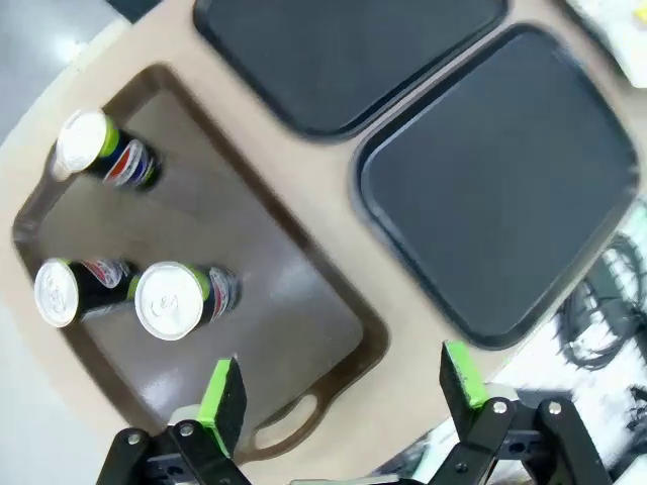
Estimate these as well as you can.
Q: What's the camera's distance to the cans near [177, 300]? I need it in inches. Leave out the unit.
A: 9.1
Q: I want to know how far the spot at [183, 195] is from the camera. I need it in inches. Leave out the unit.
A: 13.6
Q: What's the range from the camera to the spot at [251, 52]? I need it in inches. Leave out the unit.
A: 13.5
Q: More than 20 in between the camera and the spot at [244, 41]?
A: no
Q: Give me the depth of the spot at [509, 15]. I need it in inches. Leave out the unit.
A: 13.4
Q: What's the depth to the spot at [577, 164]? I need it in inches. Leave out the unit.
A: 13.8
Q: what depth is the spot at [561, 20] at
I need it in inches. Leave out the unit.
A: 13.5
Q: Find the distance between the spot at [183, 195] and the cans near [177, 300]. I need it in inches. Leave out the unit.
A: 6.1
